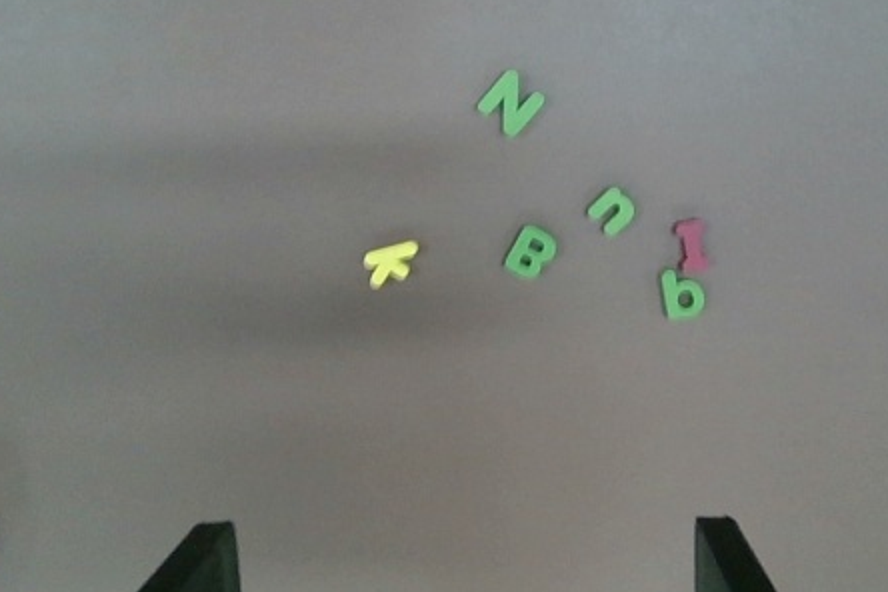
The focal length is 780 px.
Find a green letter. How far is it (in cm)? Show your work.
Location: (531, 251)
Edge pixels: (518, 277), (544, 231)
Size in pixels = sqrt((544 - 518)^2 + (277 - 231)^2) = 53 px
Real size: about 3.3 cm
Distance from the camera = focal length * real size / size in pixels = 780 * 3.3 / 53 = 48.6 cm
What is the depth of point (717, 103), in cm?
47.0
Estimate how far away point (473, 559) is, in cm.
54.3
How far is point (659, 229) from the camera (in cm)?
48.9
